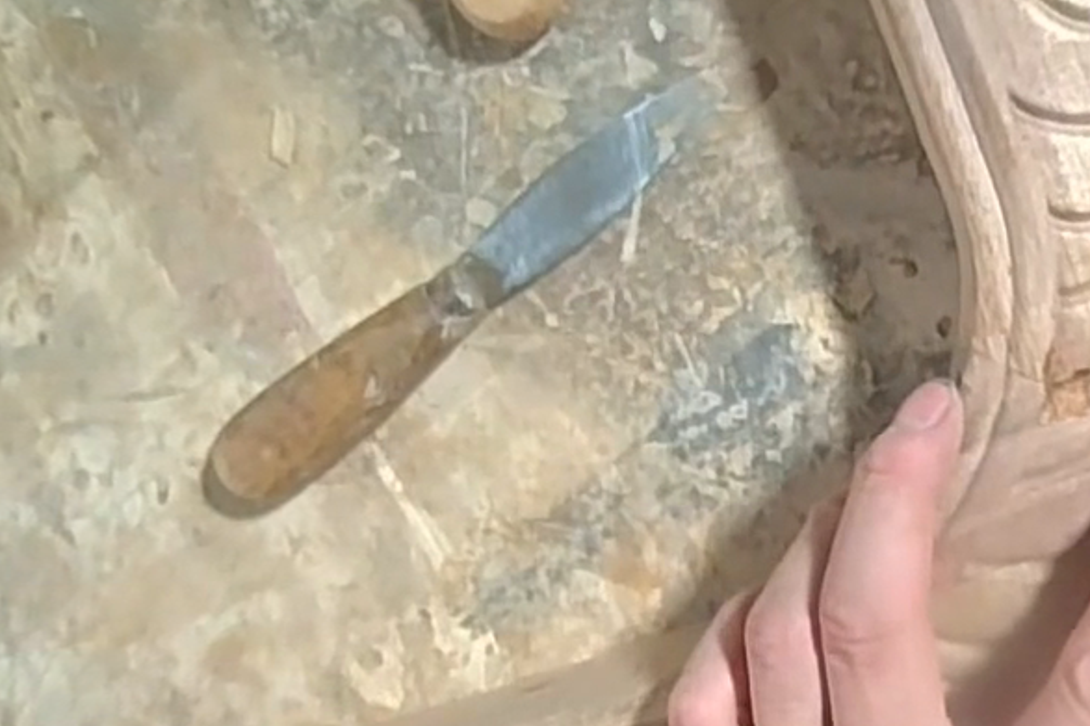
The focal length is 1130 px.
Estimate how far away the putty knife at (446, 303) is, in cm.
29.8
